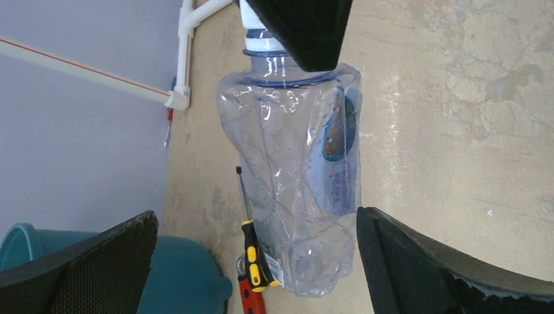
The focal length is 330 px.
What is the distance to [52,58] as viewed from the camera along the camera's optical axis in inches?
20.07

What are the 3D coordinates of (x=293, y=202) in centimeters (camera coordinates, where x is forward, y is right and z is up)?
(14.0, 0.7, -1.9)

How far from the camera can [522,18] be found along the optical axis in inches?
12.71

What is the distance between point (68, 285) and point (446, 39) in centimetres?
41.0

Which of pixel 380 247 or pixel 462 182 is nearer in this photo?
pixel 380 247

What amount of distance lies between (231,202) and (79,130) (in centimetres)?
33.1

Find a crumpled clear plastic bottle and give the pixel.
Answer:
(294,172)

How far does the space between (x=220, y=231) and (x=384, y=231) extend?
487 mm

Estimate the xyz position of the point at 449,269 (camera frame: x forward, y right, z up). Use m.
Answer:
(0.080, 0.042, -0.027)

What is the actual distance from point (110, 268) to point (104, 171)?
0.63 meters

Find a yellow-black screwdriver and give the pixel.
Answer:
(254, 257)

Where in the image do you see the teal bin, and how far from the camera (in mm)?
(171,295), 444 mm

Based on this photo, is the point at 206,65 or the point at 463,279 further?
the point at 206,65

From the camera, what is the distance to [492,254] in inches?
12.20

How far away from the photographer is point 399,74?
0.40m

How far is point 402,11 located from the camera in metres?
0.41

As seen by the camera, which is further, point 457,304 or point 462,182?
point 462,182

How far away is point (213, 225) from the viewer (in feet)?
1.93

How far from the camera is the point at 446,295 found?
7.7 centimetres

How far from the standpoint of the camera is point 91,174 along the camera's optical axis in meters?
0.64
